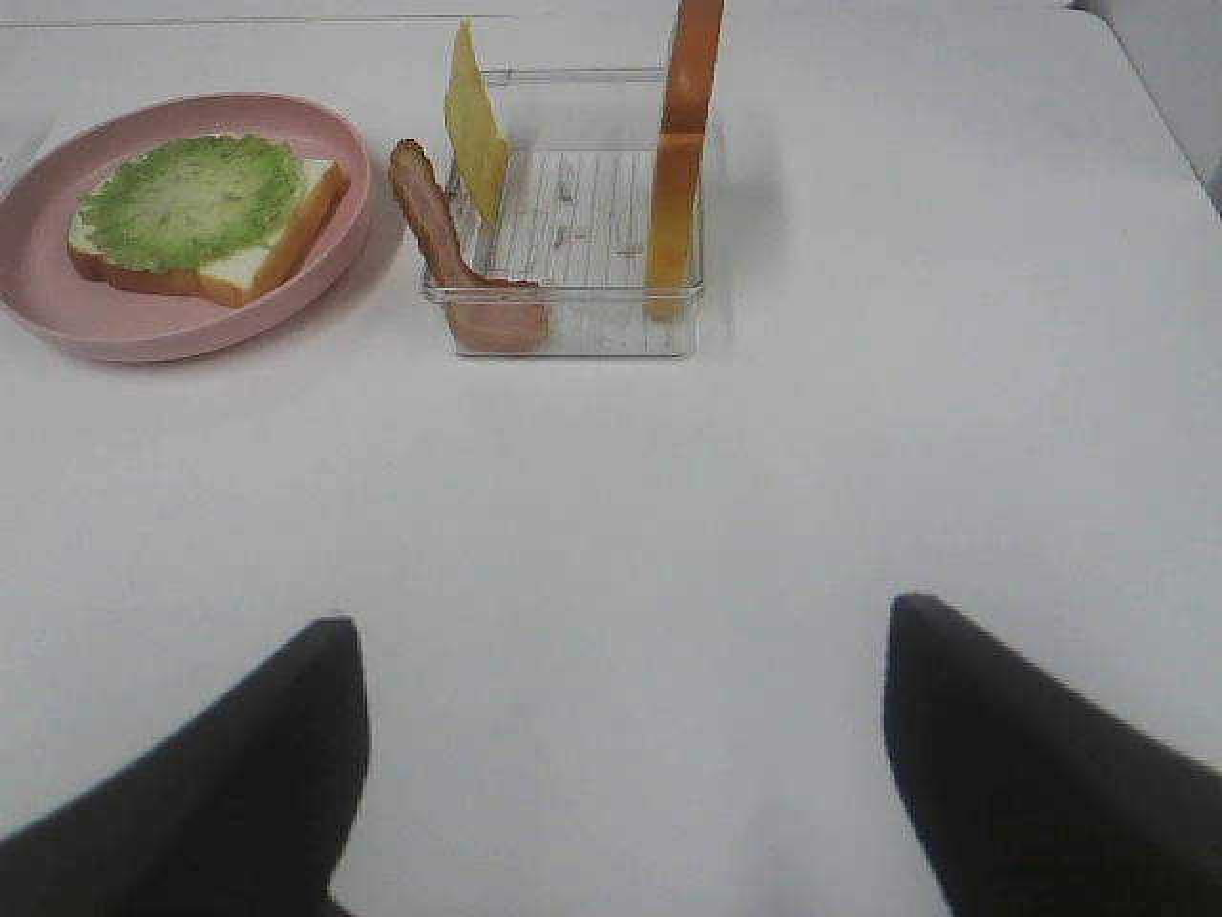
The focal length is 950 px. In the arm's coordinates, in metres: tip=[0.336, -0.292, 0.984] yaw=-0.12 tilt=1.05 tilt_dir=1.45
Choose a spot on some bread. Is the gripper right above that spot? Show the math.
Bread: at (252, 272)
Where the gripper would land: below the picture
Gap right in the picture ~ -0.173 m
Gap up in the picture ~ 0.318 m
Picture right, in the arm's axes = (cos(yaw), sin(yaw)) = (cos(-0.12), sin(-0.12)) = (0.993, -0.120)
Picture up, in the arm's axes = (-sin(yaw), cos(yaw)) = (0.120, 0.993)
Move = gap right * picture right + gap up * picture up = -0.173 * (0.993, -0.120) + 0.318 * (0.120, 0.993) = (-0.134, 0.337) m
Target = tip + move = (0.336, -0.292) + (-0.134, 0.337) = (0.202, 0.045) m
Length of the move = sqrt((-0.134)**2 + 0.337**2) = 0.363 m
Lined up (within 0.02 m)? 0.363 >= 0.02, so no
